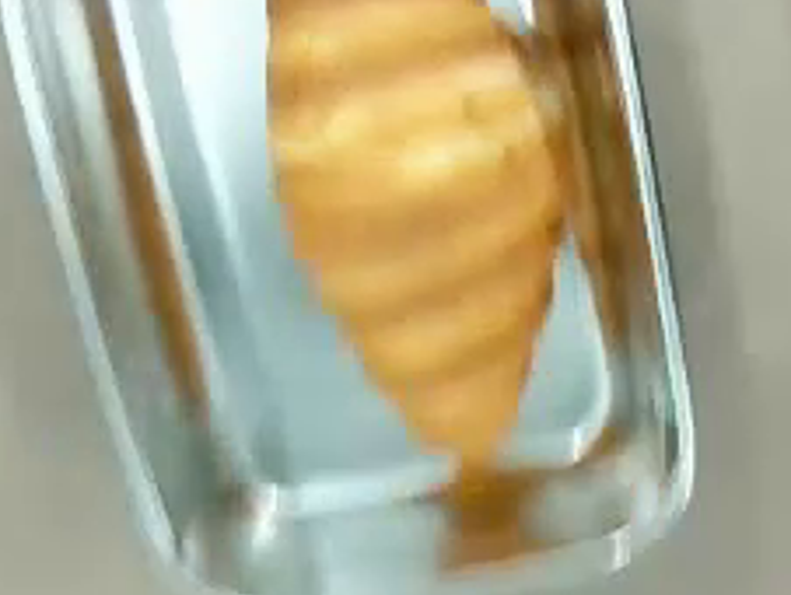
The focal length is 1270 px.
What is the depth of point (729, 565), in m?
0.356
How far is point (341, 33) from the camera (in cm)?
27.2
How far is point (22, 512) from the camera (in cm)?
35.0
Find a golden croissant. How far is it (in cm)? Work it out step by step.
Pixel: (411, 134)
Edges: (278, 189), (549, 135)
Span in the image = √((549 - 278)² + (189 - 135)²) = 276 px
Actual span ≈ 6.2 cm
Distance from the camera = focal length × actual span / span in the image = 1270 × 6.2 / 276 = 28.5 cm
